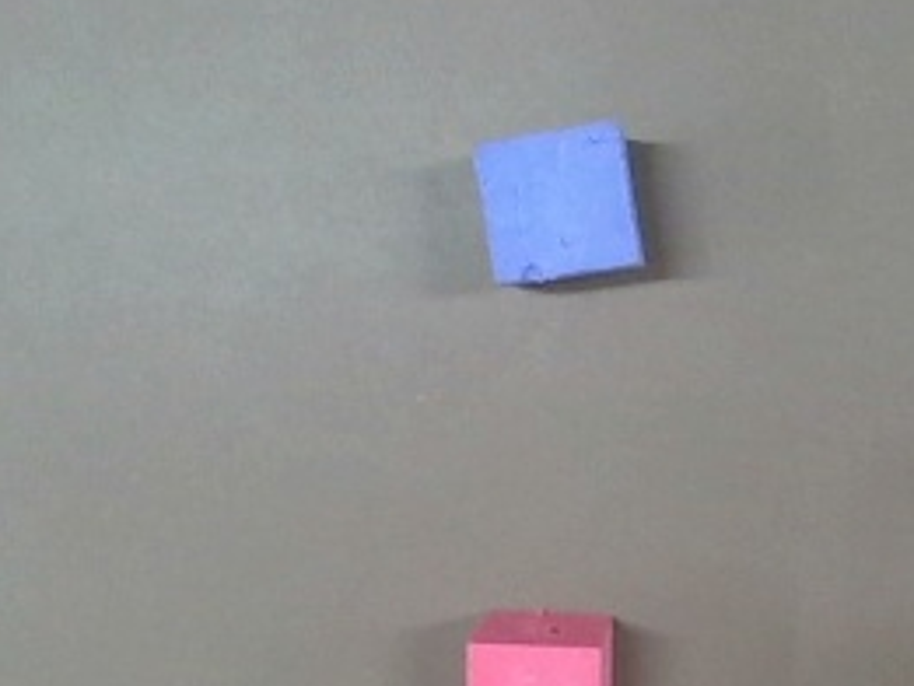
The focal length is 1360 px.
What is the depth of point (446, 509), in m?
0.648
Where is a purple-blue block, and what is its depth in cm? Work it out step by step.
Pixel: (555, 187)
Endpoints: (548, 133), (571, 278)
Span in pixels = sqrt((571 - 548)^2 + (278 - 133)^2) = 147 px
Actual span: about 6.0 cm
Distance = focal length * actual span / span in pixels = 1360 * 6.0 / 147 = 55.5 cm
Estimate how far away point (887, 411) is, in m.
0.627
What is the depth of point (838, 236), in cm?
61.5
